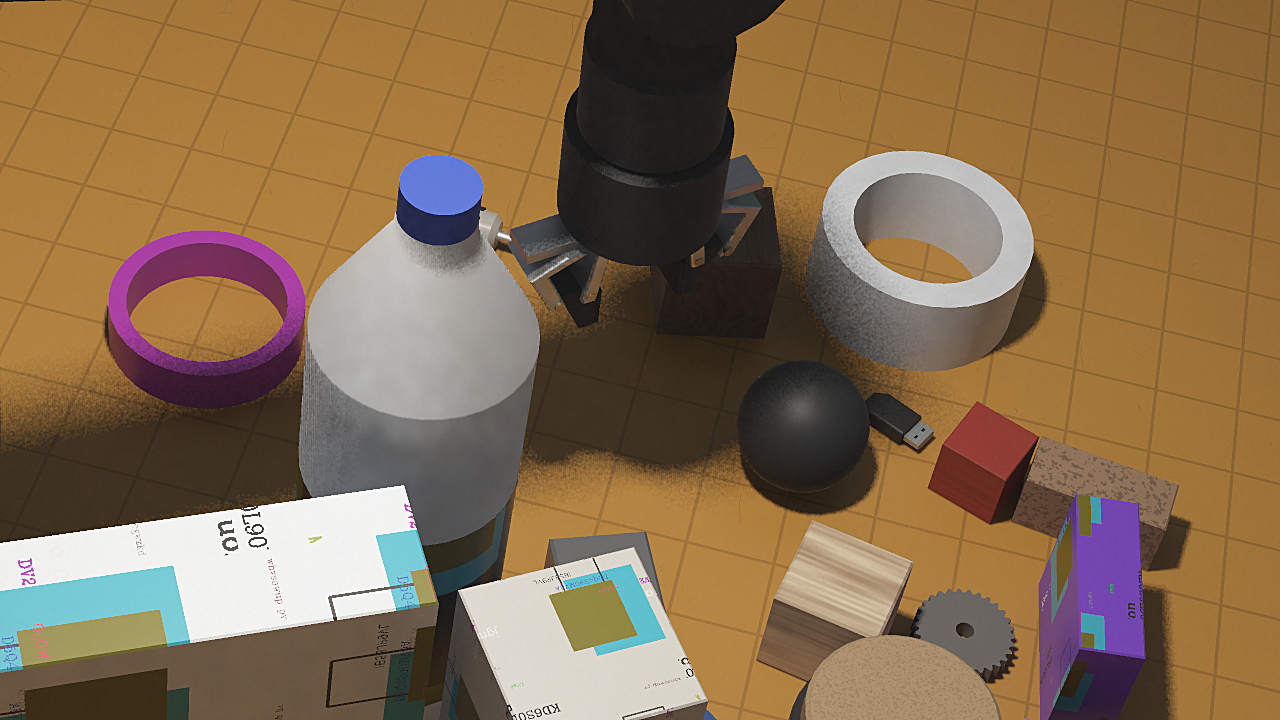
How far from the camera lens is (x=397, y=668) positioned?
1015mm

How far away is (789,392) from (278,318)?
0.256 metres

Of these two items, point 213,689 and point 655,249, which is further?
point 655,249

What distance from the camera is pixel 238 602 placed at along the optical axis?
3.212 feet

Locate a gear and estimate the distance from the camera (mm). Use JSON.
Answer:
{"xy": [970, 623], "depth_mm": 1273}

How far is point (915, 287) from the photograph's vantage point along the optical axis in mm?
1355

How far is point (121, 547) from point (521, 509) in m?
0.332

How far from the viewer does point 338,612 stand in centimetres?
98.2

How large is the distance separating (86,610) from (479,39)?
23.66 inches

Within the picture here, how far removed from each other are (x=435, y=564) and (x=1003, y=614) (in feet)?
1.028

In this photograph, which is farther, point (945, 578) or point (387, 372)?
point (945, 578)

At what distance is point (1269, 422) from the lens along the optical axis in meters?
1.394

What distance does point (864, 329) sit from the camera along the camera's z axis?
54.07 inches

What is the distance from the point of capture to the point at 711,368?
1.367 metres

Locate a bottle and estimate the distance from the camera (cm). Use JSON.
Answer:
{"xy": [424, 383], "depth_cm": 101.5}

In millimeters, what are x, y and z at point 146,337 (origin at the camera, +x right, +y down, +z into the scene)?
(-237, -11, 1331)

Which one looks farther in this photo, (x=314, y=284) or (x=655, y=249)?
(x=314, y=284)

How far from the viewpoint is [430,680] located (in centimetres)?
115.4

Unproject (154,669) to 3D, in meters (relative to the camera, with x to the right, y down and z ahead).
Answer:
(-0.170, 0.108, 0.972)
